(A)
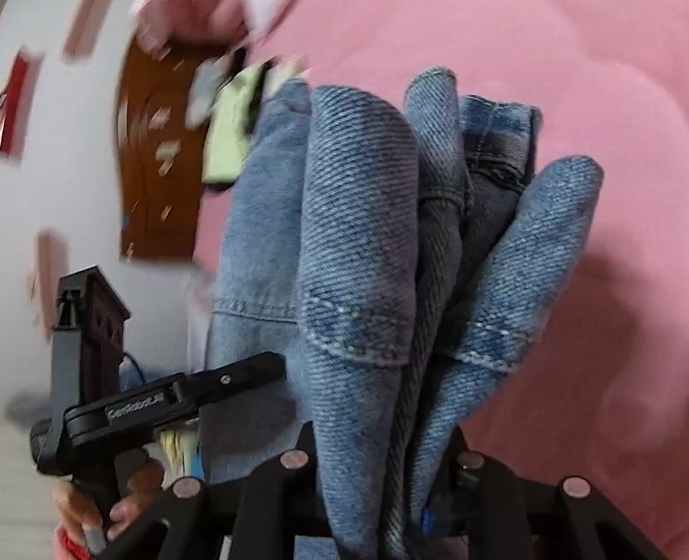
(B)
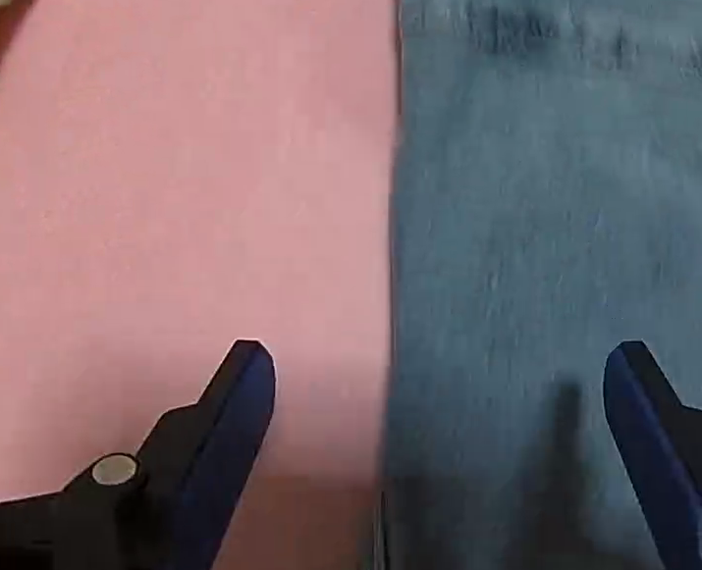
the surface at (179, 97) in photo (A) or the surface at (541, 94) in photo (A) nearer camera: The surface at (541, 94) in photo (A).
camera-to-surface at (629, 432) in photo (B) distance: 9.7 cm.
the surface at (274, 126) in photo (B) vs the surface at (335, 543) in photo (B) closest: The surface at (335, 543) in photo (B).
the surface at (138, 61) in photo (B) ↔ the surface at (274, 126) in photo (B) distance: 6.0 cm.
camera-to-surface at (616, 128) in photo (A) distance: 18.3 cm.
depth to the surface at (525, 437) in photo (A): 25.1 cm.
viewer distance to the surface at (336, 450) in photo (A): 6.4 cm.
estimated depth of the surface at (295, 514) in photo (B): 15.5 cm.
